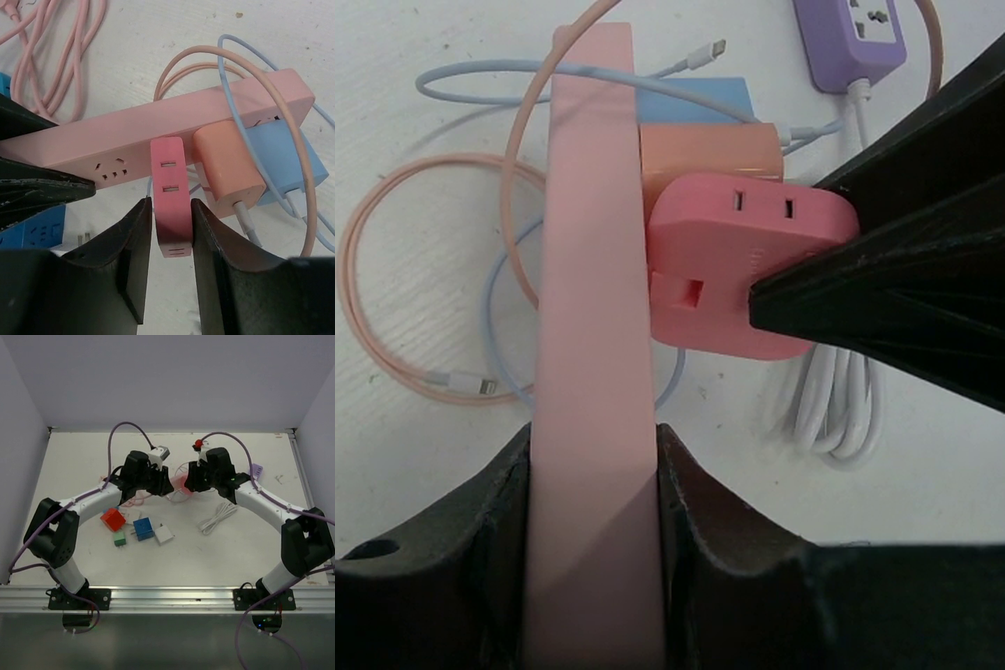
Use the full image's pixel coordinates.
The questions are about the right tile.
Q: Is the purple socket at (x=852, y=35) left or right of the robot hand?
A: The side of the gripper that the purple socket at (x=852, y=35) is on is the right.
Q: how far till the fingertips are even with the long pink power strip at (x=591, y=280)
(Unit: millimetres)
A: Along where the gripper points, the separation between its tips and the long pink power strip at (x=591, y=280) is 19 millimetres.
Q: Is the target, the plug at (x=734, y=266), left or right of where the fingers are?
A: With respect to the fingers, the plug at (x=734, y=266) is located on the right.
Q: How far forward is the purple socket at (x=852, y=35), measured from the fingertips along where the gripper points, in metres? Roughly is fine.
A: Along the tool axis, the purple socket at (x=852, y=35) sits beyond the tool tip by 0.26 metres.
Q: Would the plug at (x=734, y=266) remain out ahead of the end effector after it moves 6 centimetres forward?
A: No.
